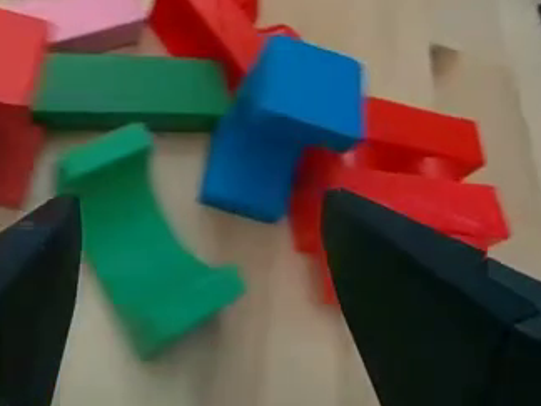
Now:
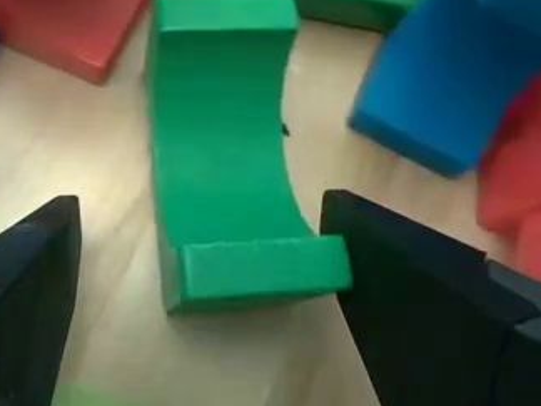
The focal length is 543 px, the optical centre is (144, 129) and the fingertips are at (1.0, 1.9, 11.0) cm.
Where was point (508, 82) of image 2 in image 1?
[285, 160]
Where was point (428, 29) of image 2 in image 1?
[234, 131]
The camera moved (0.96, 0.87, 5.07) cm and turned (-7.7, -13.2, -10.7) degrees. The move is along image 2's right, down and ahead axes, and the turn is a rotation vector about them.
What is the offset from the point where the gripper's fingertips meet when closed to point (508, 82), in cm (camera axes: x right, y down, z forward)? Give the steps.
Same point in image 1: (285, 160)
Lens distortion: small
With the camera's turn undone = (285, 160) rotated by (7.7, 13.2, 10.7) degrees = (426, 127)
Disparity in x = 426 − 508 = -82 px
Pixels from centre = 426 − 144 = 282 px
Depth = (focal length × move right − pixels from centre × move ahead) / disparity = (543 × 0.96 − 282 × 5.07) / (-82) = (521.28 − 1429.74) / (-82) = -908.46 / (-82) = 11.1 cm
Right of the camera = (x − centre x) × depth / focal length = (508 − 144) × 11.1 / 543 = 7.4 cm
Down from the camera = (y − centre y) × depth / focal length = (82 − 129) × 11.1 / 543 = -1.0 cm
Offset = (right, down, depth) − fingertips = (7.4, -1.0, 11.1) − (1.0, 1.9, 11.0) = (6.4, -2.9, 0.1) cm
If I closed now, would that point be between the fingertips? no
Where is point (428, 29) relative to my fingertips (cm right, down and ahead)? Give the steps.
Same point in image 1: (234, 131)
Lens distortion: small
With the camera's turn undone = (234, 131) rotated by (7.7, 13.2, 10.7) degrees = (376, 86)
Disparity in y = 86 − 29 = 57 px
Pixels from centre = 86 − 129 = -43 px
Depth = (focal length × move down − pixels from centre × move ahead) / disparity = (543 × 0.87 − (-43) × 5.07) / 57 = (472.41 − (-218.01)) / 57 = 690.42 / 57 = 12.1 cm
Right of the camera = (x − centre x) × depth / focal length = (428 − 144) × 12.1 / 543 = 6.3 cm
Down from the camera = (y − centre y) × depth / focal length = (29 − 129) × 12.1 / 543 = -2.2 cm
Offset = (right, down, depth) − fingertips = (6.3, -2.2, 12.1) − (1.0, 1.9, 11.0) = (5.3, -4.1, 1.1) cm
If I closed now, would that point be between the fingertips? no
